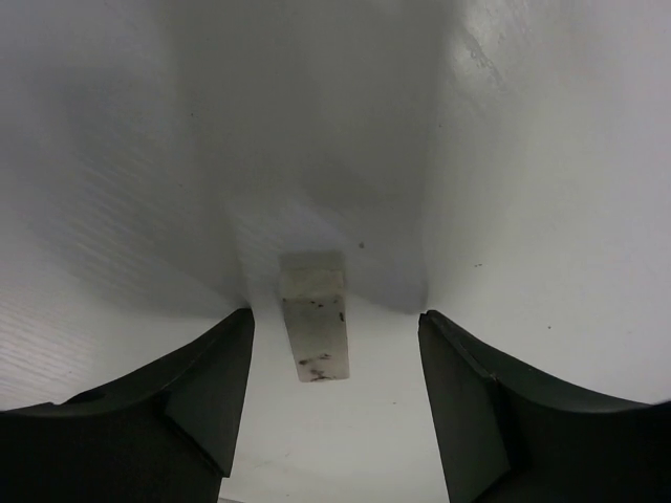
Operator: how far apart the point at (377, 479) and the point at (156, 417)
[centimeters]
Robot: 25.8
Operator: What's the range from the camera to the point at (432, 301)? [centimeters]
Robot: 15.0
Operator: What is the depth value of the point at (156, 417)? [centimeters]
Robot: 7.0
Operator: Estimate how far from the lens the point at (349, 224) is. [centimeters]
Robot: 12.2
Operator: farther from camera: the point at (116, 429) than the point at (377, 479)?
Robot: No
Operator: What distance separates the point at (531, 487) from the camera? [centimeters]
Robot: 6.6
